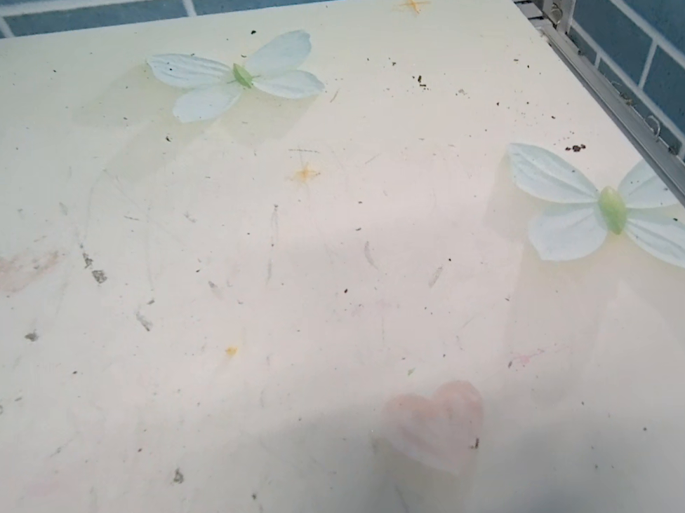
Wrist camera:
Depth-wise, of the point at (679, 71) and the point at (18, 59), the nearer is the point at (679, 71).
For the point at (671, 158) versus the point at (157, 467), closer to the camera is the point at (157, 467).
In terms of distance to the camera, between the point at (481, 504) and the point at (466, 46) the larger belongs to the point at (466, 46).
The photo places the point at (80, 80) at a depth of 35.3 cm.
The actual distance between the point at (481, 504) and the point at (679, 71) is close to 31.9 cm.
